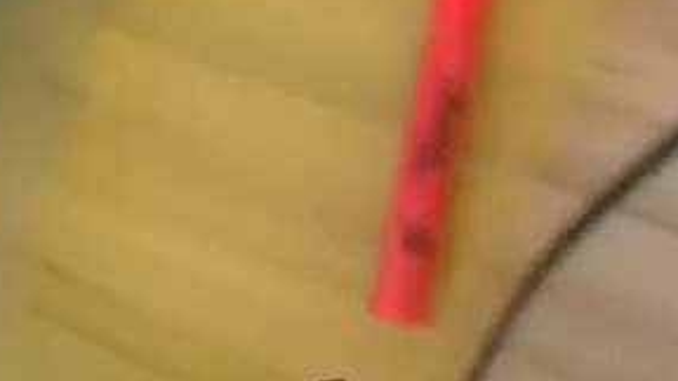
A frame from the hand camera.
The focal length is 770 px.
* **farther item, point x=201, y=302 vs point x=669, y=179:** point x=201, y=302
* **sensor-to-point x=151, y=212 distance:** 28.4cm
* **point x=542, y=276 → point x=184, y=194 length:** 12.9cm
